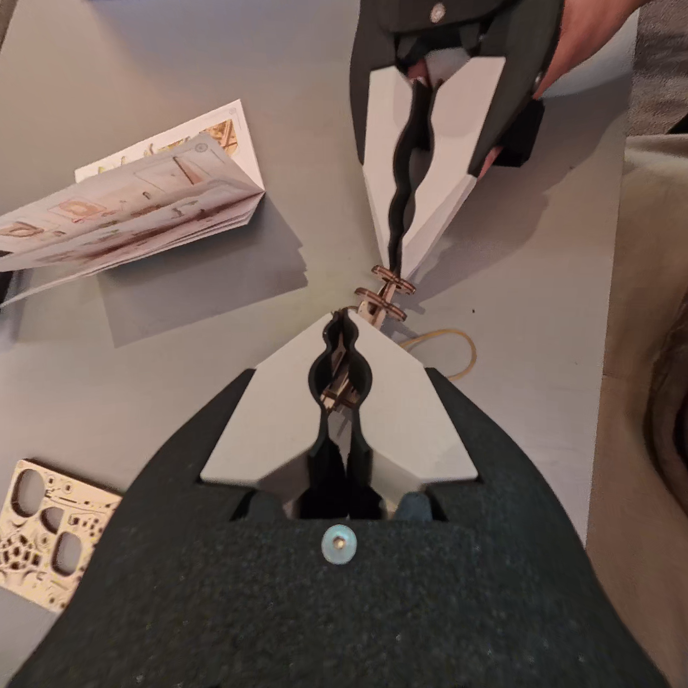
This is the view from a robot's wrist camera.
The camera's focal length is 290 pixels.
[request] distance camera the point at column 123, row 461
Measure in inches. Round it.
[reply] 9
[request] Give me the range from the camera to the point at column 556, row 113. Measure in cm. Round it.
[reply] 20
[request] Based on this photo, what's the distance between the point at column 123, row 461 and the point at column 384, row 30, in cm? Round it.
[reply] 31
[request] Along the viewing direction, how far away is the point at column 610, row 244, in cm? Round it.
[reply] 19
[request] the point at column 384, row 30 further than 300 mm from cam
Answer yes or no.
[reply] no
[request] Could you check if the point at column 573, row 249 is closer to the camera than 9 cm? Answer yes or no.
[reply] no
